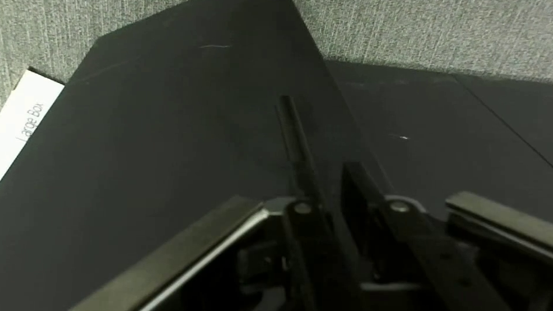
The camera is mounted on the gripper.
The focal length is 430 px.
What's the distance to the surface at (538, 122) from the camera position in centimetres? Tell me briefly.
Estimated at 64.8 cm.
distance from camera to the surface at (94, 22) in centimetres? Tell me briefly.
I'd say 77.2 cm.
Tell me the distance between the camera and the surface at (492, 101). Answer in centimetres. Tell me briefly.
I'd say 69.7 cm.
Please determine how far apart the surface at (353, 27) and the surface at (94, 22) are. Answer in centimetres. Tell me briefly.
About 48.2 cm, straight-line.
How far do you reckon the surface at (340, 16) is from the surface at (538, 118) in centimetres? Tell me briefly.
Close to 37.1 cm.
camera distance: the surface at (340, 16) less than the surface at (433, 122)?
nope
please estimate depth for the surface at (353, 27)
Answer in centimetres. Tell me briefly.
I'd estimate 81.6 cm.
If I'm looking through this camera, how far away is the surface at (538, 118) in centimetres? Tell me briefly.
It's about 66.1 cm away.
